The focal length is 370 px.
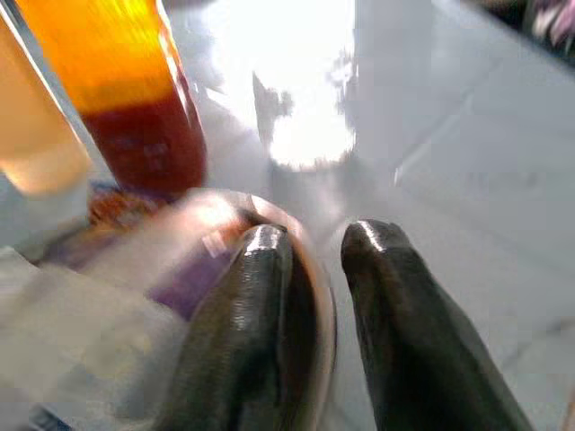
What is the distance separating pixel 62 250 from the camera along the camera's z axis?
0.490 ft

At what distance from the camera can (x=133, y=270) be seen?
130 millimetres

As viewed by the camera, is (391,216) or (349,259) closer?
(349,259)

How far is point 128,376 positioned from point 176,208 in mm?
76

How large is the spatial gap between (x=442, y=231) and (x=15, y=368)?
0.551 feet

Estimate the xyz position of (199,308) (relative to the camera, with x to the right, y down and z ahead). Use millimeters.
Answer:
(-16, 18, 67)

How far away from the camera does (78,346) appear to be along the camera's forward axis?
109 mm

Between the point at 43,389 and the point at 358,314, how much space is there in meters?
0.090

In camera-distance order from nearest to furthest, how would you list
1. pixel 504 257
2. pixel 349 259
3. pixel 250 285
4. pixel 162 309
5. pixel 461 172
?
pixel 250 285, pixel 349 259, pixel 162 309, pixel 504 257, pixel 461 172

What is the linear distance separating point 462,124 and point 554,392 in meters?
0.168

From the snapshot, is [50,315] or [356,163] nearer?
[50,315]

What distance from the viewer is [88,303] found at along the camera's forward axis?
0.394 ft

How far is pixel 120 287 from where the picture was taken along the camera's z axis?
12.5cm

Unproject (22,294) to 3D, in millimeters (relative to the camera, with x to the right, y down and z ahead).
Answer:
(-92, 29, 126)

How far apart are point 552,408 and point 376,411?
7.5 centimetres

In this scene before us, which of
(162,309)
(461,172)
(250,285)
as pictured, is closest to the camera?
(250,285)

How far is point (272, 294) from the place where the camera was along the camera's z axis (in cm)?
6.5

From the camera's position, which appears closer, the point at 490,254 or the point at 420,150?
the point at 490,254

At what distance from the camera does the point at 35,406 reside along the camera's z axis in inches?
3.88

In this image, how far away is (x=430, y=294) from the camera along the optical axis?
6.4 cm

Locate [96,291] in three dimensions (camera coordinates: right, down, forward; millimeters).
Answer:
(-65, 27, 124)

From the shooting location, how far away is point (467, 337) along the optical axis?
0.199 ft

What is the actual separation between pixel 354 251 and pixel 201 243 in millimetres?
68
